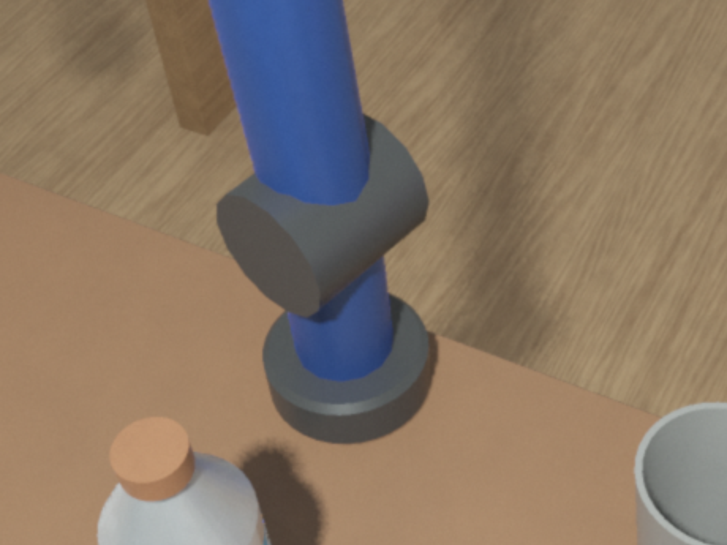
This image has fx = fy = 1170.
how far behind the cup seen at (721, 503), depth-wise, is the point at (721, 138)?
By about 1.39 m.
How far does the camera sit from the point at (413, 144)?
It's about 1.99 m away.
Tell me how far into the scene the point at (166, 507) sits, measured from the camera.
That's 0.45 m.
depth of the point at (433, 444)
Close to 0.63 m.
Could you work out the distance between the cup seen at (721, 503) and the point at (166, 507)?
Approximately 0.26 m.
